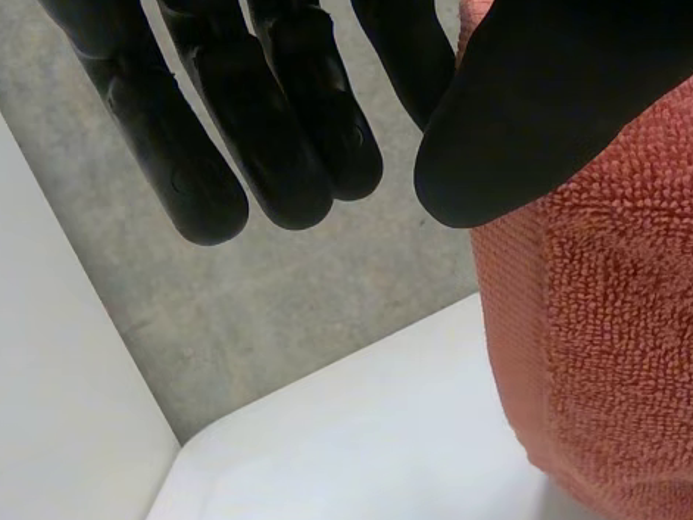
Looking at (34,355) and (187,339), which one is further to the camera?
(187,339)

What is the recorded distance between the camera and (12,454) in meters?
0.413

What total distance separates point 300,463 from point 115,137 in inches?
15.60

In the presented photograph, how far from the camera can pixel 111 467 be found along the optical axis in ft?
1.676

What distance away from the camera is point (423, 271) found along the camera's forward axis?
66.1 cm

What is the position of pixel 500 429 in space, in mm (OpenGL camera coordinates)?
(98, -107, -367)

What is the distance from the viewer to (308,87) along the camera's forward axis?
133 mm

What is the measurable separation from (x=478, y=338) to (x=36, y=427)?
0.373 m

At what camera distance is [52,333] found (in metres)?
0.524

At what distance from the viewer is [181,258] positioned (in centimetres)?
64.6

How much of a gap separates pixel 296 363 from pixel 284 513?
274 millimetres

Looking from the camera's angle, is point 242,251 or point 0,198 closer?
point 0,198

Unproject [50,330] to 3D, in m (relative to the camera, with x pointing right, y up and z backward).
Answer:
(-0.264, -0.063, -0.524)

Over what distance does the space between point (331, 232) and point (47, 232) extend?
29.4 cm

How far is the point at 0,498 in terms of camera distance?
38.6 centimetres

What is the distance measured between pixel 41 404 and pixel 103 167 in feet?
0.883

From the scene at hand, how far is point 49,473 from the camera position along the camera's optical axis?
43.7 cm

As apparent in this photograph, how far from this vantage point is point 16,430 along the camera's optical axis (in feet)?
1.404

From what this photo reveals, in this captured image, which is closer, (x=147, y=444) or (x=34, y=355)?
(x=34, y=355)

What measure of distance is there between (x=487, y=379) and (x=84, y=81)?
0.509 meters

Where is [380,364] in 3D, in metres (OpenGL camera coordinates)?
(0.035, -0.105, -0.590)
